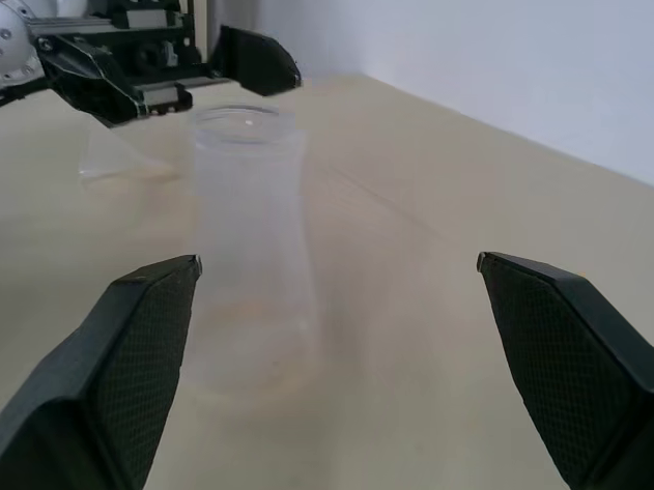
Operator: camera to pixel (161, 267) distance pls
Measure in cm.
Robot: about 9 centimeters
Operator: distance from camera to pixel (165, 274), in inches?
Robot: about 3 inches
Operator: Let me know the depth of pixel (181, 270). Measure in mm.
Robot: about 90 millimeters
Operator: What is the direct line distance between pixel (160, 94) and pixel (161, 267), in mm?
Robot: about 157 millimeters
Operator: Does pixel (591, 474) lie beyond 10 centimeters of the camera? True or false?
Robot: false
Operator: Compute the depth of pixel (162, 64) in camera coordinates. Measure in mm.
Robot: about 212 millimeters
